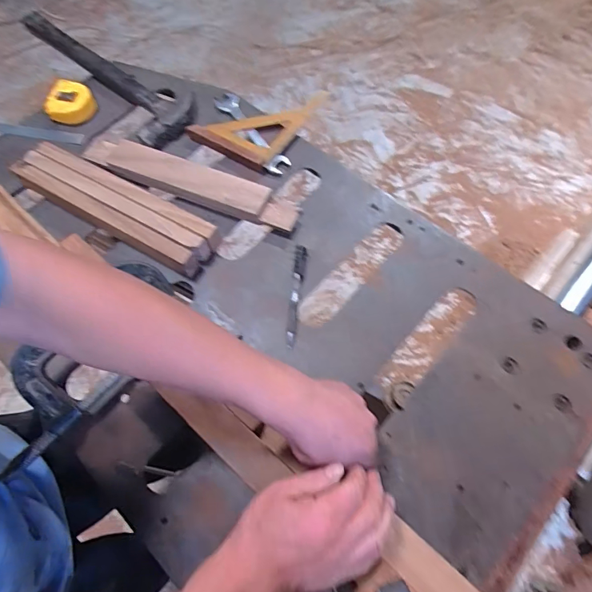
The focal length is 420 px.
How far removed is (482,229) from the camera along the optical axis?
1.512m

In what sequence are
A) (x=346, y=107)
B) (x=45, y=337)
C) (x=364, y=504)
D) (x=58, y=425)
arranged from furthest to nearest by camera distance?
(x=346, y=107) → (x=58, y=425) → (x=364, y=504) → (x=45, y=337)

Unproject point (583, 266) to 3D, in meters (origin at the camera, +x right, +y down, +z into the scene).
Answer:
(0.441, -0.045, 0.649)

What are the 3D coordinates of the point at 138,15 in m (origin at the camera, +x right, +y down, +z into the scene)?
(-0.715, -1.276, 1.924)

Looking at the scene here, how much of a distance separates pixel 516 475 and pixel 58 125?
79.1 centimetres

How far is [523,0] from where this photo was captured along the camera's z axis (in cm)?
209.9

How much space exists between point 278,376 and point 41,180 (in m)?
0.461

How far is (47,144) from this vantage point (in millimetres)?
609

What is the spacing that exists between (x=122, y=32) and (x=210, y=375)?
2.137 meters

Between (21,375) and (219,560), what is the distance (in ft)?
0.954

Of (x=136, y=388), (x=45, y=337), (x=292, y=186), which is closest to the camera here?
(x=45, y=337)

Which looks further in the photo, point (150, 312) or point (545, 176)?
point (545, 176)

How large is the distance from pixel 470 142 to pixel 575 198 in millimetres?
427

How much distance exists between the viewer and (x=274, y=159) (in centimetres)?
61.6

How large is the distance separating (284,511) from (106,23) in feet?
7.702

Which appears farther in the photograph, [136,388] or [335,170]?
[335,170]

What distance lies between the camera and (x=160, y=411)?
49.9 centimetres

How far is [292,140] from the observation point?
24.85 inches

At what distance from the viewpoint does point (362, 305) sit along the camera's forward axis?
0.537 metres

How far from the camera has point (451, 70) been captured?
1.807 m

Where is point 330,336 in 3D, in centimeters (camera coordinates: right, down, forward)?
(4.2, 4.9, 51.7)

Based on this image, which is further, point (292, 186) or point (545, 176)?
point (545, 176)

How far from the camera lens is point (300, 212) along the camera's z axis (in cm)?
58.0
